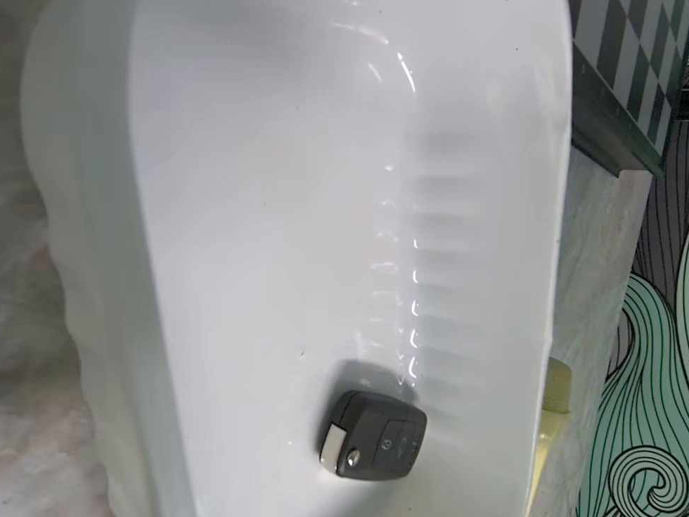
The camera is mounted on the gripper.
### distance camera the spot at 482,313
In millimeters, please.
200 millimeters

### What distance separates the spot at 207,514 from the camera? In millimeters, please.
152 millimeters

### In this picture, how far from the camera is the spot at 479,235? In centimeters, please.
19.1 centimeters

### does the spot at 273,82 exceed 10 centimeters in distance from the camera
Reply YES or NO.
YES

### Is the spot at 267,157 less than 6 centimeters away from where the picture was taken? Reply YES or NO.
NO

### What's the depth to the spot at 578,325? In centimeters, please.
46.3 centimeters

